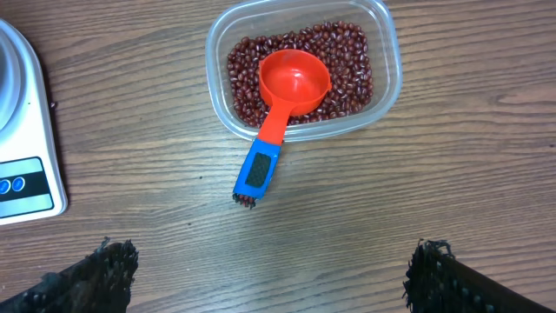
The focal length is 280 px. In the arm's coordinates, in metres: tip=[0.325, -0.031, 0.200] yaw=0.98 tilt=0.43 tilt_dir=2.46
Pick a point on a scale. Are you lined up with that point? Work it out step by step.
Scale: at (33, 199)
Spot straight below the gripper: (269, 187)
Gap right in the picture ≈ -0.240 m
Gap up in the picture ≈ -0.010 m
Picture right, in the arm's axes = (cos(yaw), sin(yaw)) = (cos(0.98), sin(0.98)) = (0.557, 0.830)
Picture up, in the arm's axes = (-sin(yaw), cos(yaw)) = (-0.830, 0.557)
Move = gap right · picture right + gap up · picture up = -0.240 · (0.557, 0.830) + (-0.010) · (-0.830, 0.557) = (-0.125, -0.205) m
Goal = tip + move = (0.325, -0.031) + (-0.125, -0.205) = (0.200, -0.236) m
Distance to move = √((-0.125)² + (-0.205)²) = 0.240 m
Lined up (within 0.02 m)? 0.240 ≥ 0.02, so no
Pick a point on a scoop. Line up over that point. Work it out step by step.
Scoop: at (294, 75)
Spot straight below the gripper: (269, 187)
Gap right in the picture ≈ 0.024 m
Gap up in the picture ≈ 0.114 m
Picture right, in the arm's axes = (cos(yaw), sin(yaw)) = (cos(0.98), sin(0.98)) = (0.557, 0.830)
Picture up, in the arm's axes = (-sin(yaw), cos(yaw)) = (-0.830, 0.557)
Move = gap right · picture right + gap up · picture up = 0.024 · (0.557, 0.830) + 0.114 · (-0.830, 0.557) = (-0.081, 0.083) m
Goal = tip + move = (0.325, -0.031) + (-0.081, 0.083) = (0.244, 0.052) m
Distance to move = √((-0.081)² + 0.083²) = 0.116 m
Lined up already (within 0.02 m)? 0.116 ≥ 0.02, so no
